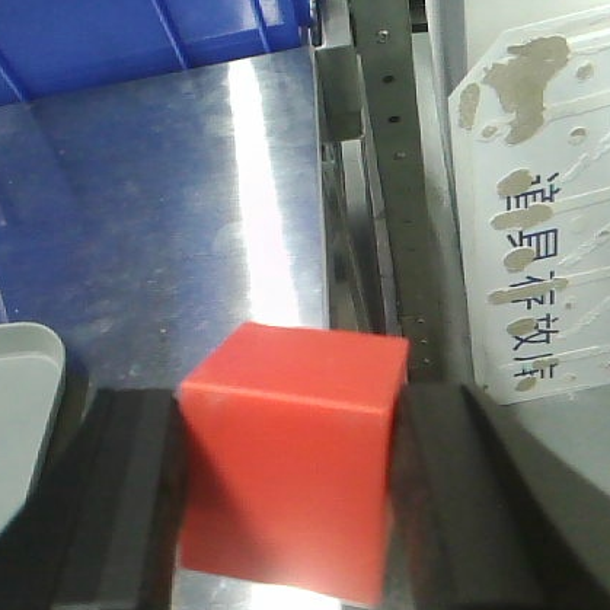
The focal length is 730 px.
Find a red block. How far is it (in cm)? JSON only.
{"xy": [288, 409], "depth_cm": 10.8}
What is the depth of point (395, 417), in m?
0.11
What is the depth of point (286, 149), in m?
0.45
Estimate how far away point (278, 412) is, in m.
0.11
